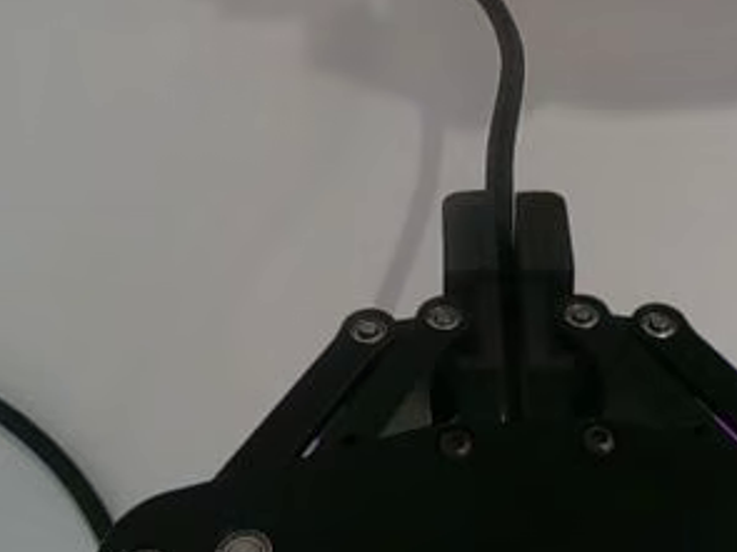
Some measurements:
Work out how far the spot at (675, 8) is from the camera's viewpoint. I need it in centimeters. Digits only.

25.3

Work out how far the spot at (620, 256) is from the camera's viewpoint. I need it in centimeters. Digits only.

23.2

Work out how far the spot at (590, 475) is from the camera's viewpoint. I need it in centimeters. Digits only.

11.0

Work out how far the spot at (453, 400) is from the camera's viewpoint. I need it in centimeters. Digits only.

14.8

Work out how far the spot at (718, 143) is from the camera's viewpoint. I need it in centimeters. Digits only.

23.7

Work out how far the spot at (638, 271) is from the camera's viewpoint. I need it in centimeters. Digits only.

23.0

